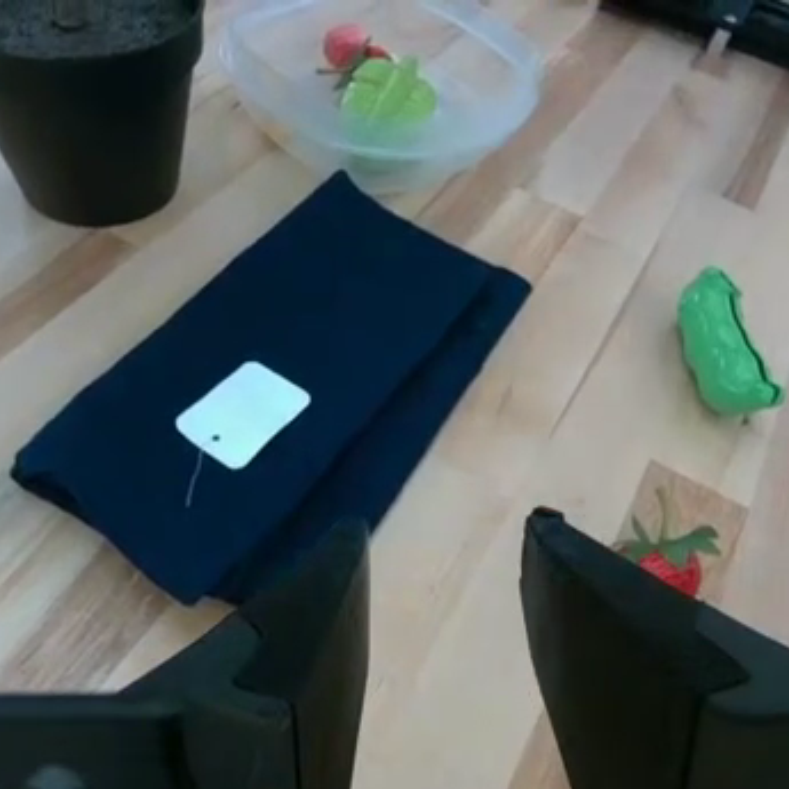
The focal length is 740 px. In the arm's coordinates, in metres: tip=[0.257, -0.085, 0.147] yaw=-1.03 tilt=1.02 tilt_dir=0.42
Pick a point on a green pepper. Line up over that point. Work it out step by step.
Green pepper: at (739, 389)
Where the gripper would land: (312, 786)
Error right in the picture ≈ 0.179 m
Error up in the picture ≈ 0.160 m
Picture right, in the arm's axes = (cos(yaw), sin(yaw)) = (cos(-1.03), sin(-1.03)) = (0.515, -0.857)
Picture up, in the arm's axes = (-sin(yaw), cos(yaw)) = (0.857, 0.515)
Move = error right * picture right + error up * picture up = 0.179 * (0.515, -0.857) + 0.160 * (0.857, 0.515) = (0.229, -0.071) m
Goal = tip + move = (0.257, -0.085) + (0.229, -0.071) = (0.486, -0.156) m
Distance to move = sqrt(0.229^2 + (-0.071)^2) = 0.240 m
Lined up already (within 0.02 m)? 0.240 >= 0.02, so no
